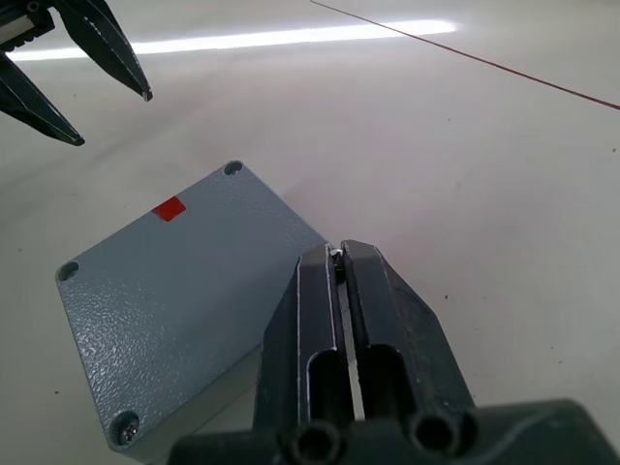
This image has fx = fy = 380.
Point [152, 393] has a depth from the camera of 91 millimeters.
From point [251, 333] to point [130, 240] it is 56 millimeters.
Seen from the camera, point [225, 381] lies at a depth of 96 millimeters.
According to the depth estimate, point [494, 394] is 130 millimeters from the camera.
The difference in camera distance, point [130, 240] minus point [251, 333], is 26 millimeters.
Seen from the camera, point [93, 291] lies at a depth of 113 millimeters.
